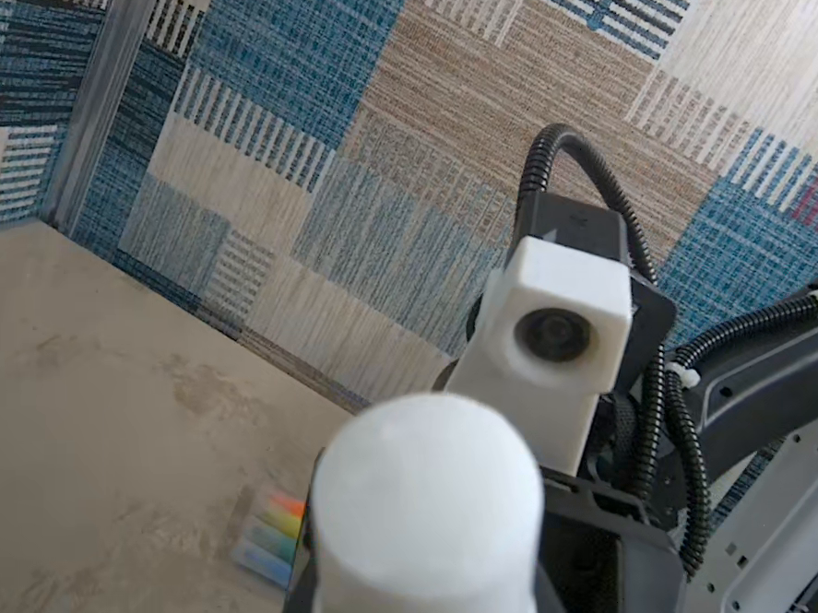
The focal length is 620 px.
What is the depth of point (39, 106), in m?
0.724
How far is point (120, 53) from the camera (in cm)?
76.9
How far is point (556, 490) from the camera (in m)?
0.195
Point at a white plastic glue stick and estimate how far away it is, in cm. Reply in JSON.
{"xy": [431, 488], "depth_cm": 6.0}
